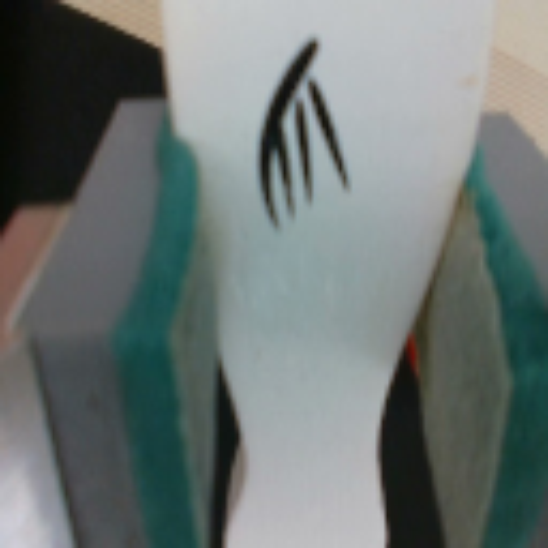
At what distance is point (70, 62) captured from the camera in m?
0.217

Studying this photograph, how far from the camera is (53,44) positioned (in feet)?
0.708

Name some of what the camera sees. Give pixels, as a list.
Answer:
- white fish (323, 237)
